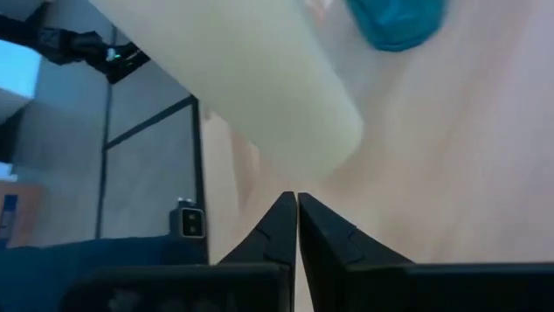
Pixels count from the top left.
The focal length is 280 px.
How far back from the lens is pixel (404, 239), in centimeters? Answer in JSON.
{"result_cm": 17.9}
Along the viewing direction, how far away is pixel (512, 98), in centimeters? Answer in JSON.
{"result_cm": 17.3}
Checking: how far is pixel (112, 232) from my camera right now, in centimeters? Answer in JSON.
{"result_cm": 183.4}
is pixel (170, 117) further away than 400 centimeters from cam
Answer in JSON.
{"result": false}
